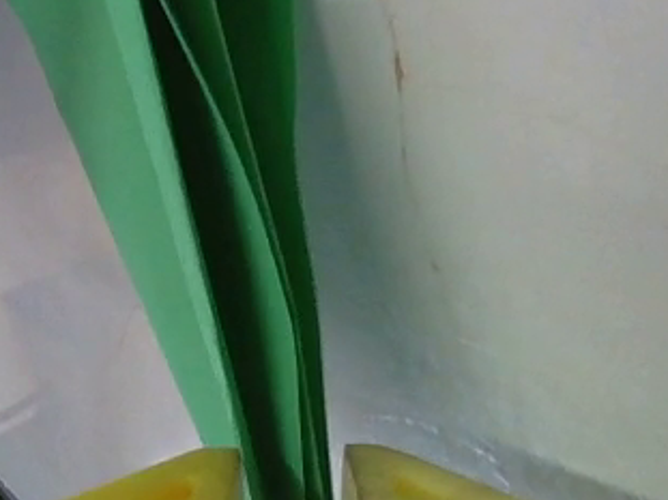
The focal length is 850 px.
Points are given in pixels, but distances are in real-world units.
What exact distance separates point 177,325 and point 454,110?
0.269 feet

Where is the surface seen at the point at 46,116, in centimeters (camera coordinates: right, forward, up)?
(-6.3, 18.0, 2.9)

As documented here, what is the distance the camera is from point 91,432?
9.62 inches

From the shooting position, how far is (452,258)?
9.6 cm

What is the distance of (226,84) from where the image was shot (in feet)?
0.32

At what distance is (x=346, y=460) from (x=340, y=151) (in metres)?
0.04

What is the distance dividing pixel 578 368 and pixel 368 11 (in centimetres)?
4.3

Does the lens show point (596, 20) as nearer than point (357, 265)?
Yes

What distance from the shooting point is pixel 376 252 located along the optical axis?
0.11 m

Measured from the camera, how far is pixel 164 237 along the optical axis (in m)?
0.14

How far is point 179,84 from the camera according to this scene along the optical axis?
101 mm

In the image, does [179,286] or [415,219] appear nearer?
[415,219]

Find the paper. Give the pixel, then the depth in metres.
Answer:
(224, 275), 0.104 metres

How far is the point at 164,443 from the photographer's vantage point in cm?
19.9

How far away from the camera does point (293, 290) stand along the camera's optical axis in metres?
0.10

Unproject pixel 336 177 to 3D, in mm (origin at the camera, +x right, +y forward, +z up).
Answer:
(0, 107, 9)

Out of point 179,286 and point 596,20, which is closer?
point 596,20
